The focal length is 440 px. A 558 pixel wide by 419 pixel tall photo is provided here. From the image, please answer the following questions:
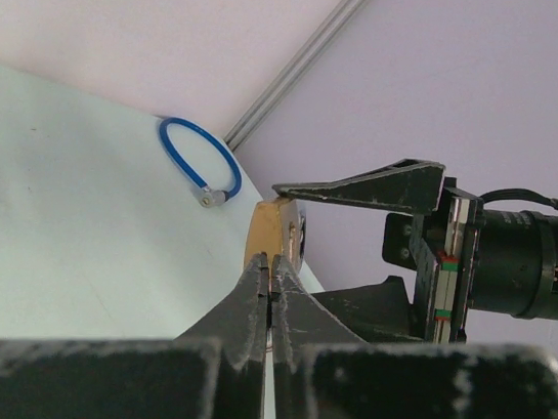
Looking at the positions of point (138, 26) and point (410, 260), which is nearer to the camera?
point (410, 260)

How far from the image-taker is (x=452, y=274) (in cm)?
20.3

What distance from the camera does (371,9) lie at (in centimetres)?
85.0

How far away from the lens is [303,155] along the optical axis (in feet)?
2.954

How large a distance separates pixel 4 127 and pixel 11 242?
0.174 m

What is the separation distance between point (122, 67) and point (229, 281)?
1.262ft

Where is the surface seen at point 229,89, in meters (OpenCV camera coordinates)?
(-0.097, -0.236, 0.869)

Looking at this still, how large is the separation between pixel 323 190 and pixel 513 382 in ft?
0.578

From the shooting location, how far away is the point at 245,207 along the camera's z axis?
0.797 m

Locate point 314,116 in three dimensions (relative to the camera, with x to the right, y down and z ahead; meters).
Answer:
(0.072, -0.189, 0.895)

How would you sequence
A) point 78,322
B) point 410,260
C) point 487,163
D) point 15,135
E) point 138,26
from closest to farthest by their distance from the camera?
1. point 410,260
2. point 78,322
3. point 15,135
4. point 138,26
5. point 487,163

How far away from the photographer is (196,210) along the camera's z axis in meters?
0.672

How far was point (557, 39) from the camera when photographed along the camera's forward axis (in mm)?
674

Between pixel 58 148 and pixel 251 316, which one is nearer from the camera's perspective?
pixel 251 316

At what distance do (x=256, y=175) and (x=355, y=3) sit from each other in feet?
1.295

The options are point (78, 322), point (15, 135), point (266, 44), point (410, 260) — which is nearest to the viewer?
point (410, 260)

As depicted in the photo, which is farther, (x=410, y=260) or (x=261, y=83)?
(x=261, y=83)

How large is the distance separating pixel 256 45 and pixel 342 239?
39.6 centimetres

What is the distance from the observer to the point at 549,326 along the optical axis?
64.2 cm

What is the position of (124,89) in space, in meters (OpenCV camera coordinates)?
(-0.258, -0.200, 0.733)

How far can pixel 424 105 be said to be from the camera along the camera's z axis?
0.776 metres

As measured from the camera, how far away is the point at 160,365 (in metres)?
0.033

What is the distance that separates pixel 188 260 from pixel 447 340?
41.4 centimetres
